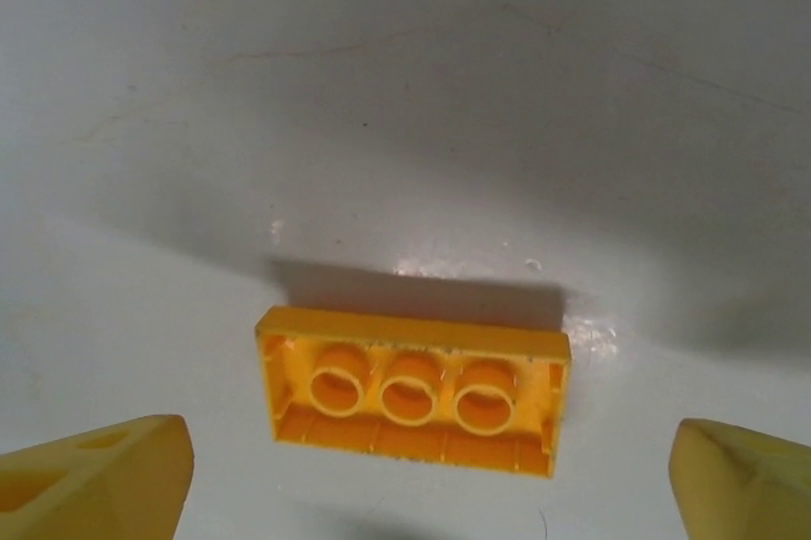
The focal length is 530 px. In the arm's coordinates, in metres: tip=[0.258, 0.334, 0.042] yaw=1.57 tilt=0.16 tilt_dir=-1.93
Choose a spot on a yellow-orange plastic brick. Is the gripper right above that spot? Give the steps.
Yellow-orange plastic brick: at (402, 388)
Where the gripper would land: (445, 379)
Error right in the picture ≈ -0.010 m
Error up in the picture ≈ -0.006 m
Picture right, in the arm's axes = (cos(yaw), sin(yaw)) = (cos(1.57), sin(1.57)) = (0.001, 1.000)
Picture up, in the arm's axes = (-sin(yaw), cos(yaw)) = (-1.000, 0.001)
Move = error right × picture right + error up × picture up = -0.010 × (0.001, 1.000) + (-0.006) × (-1.000, 0.001) = (0.006, -0.010) m
New position = tip + move = (0.258, 0.334) + (0.006, -0.010) = (0.264, 0.324) m
Length of the move = √(0.006² + (-0.010)²) = 0.012 m
Lined up (within 0.02 m)? 0.012 < 0.02, so yes
